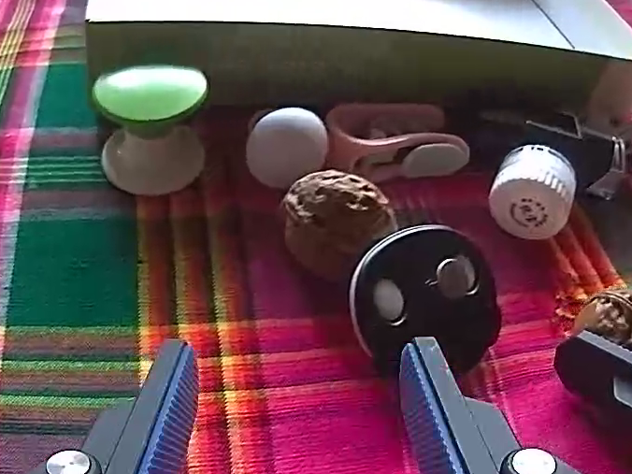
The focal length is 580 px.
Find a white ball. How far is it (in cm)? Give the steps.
Pixel: (285, 143)
Edges: (248, 168), (324, 123)
Size in the image = √((324 − 248)² + (168 − 123)²) = 88 px
Real size ≈ 2.6 cm
Distance = focal length × real size / size in the image = 580 × 2.6 / 88 = 17.1 cm
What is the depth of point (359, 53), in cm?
19.1
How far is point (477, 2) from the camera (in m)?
0.293
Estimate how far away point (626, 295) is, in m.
0.145
